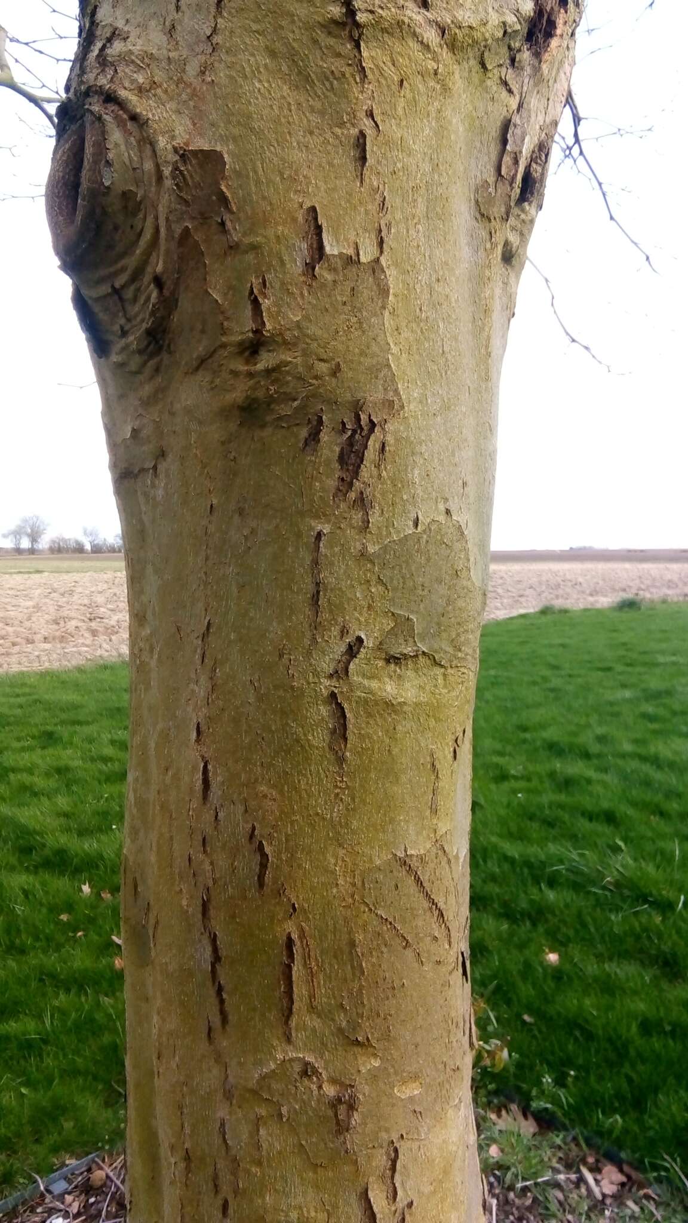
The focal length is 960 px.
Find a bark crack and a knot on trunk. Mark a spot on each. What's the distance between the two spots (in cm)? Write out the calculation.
Bark crack: pixel (288, 985), depth ≈ 94.3 cm
Knot on trunk: pixel (104, 218), depth ≈ 95.0 cm
Difference across the image ≈ 77.9 cm
Depth difference = 95.0 - 94.3 = 0.7 cm
Straight-line distance = sqrt(difference across the image^2 + depth difference^2) = sqrt(77.9^2 + 0.7^2) = 77.9 cm
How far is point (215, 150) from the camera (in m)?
0.906
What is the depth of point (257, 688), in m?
0.946
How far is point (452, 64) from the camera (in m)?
0.963
